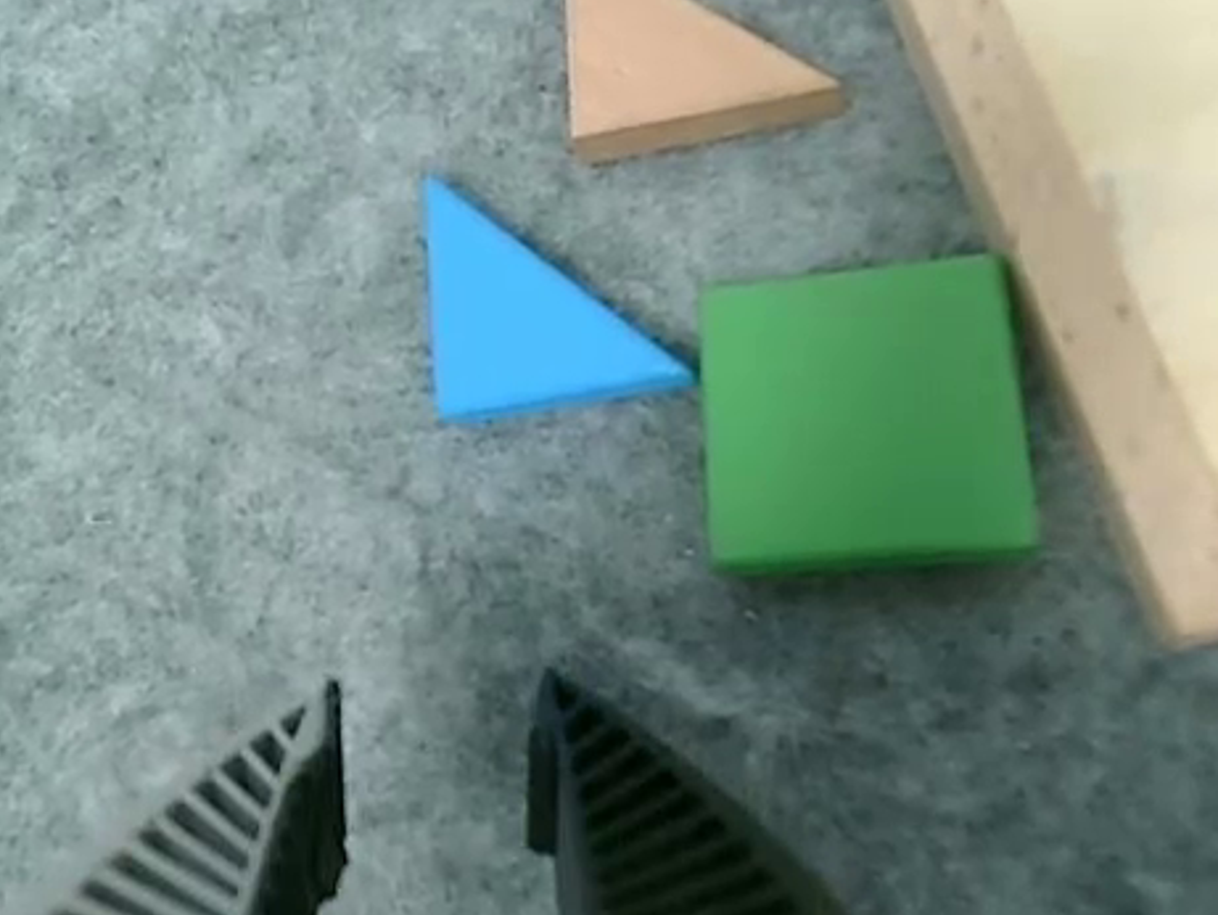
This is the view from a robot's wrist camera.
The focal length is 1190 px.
I'm about to grab the green square @ (867, 435). How wide is it? [centimeters] Digits only. 3.2
Depth to the tan triangle @ (667, 72), please. [centimeters] Digits only. 14.6
depth from camera for the light blue triangle @ (527, 342)
[centimeters] Digits only. 14.2
